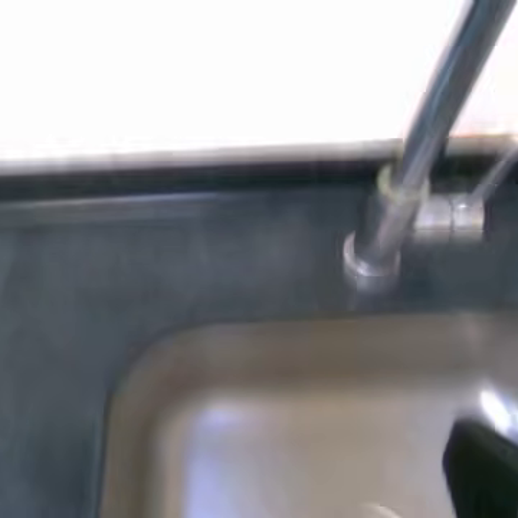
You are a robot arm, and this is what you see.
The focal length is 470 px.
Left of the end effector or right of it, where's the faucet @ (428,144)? Right, judging by the image.
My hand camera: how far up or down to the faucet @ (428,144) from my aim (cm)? Around 0.4 centimeters up, I think.
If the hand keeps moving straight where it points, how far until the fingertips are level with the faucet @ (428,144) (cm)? I'd say 22.2 centimeters.
